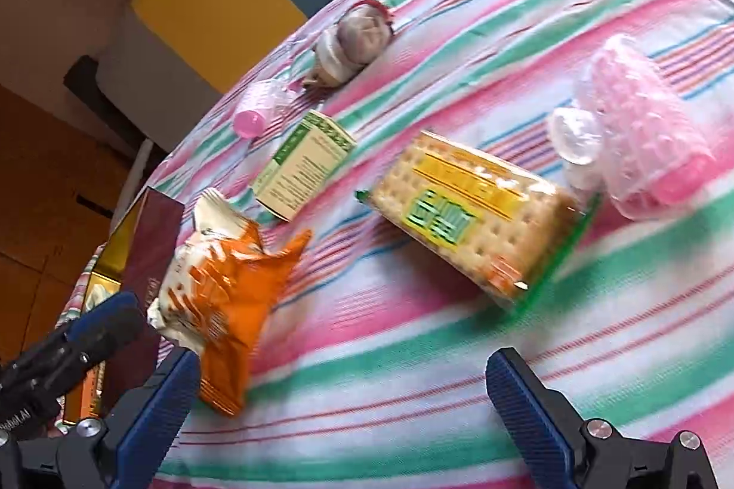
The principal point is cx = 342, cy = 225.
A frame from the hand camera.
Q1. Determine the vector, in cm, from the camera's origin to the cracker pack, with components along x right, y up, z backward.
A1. 5.0, 1.2, -13.1

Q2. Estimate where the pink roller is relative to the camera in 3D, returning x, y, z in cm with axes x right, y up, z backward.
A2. 9.4, 3.4, -8.2

